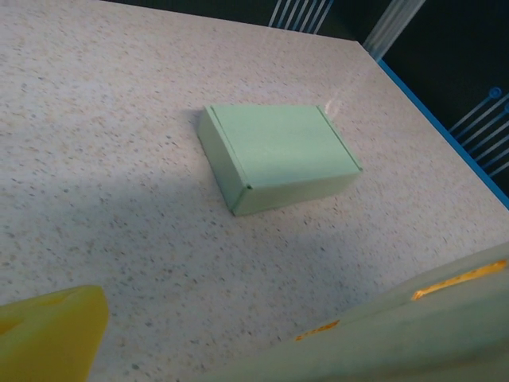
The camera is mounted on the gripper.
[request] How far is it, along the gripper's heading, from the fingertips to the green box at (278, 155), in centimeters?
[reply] 21.6 centimeters.
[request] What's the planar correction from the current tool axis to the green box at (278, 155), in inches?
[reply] 0.7 inches to the right and 1.3 inches down.
